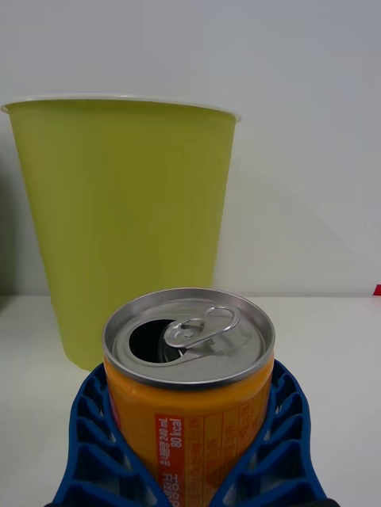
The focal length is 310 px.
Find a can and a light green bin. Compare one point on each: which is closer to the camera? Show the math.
Can: pixel (162, 394), depth ≈ 8.9 cm
Light green bin: pixel (110, 203), depth ≈ 22.0 cm
Compare the depths: 8.9 < 22.0
Answer: can
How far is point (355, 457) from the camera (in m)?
0.21
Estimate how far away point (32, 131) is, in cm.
21.2
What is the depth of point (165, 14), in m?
0.34
